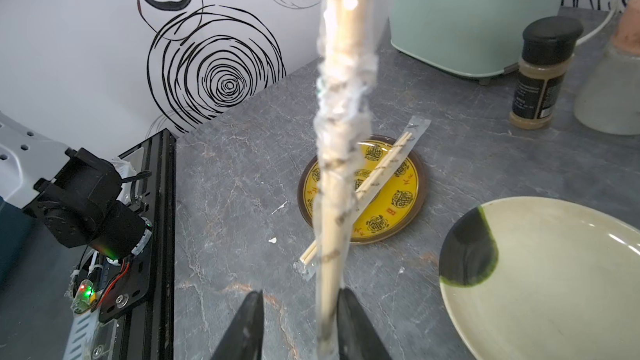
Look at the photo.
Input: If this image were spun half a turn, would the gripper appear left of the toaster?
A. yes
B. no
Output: B.
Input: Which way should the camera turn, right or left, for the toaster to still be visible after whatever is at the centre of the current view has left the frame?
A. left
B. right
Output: B.
